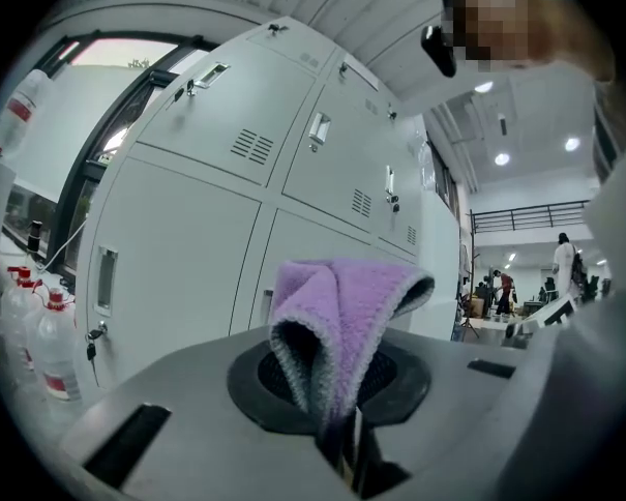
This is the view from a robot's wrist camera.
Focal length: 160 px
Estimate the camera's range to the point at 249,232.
0.25 meters

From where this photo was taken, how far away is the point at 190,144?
0.19 meters

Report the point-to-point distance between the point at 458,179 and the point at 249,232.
6.71 meters

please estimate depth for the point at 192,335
0.20 meters

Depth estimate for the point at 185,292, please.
0.20 meters

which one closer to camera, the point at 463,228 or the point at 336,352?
The point at 336,352

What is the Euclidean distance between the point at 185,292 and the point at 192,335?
0.07 meters

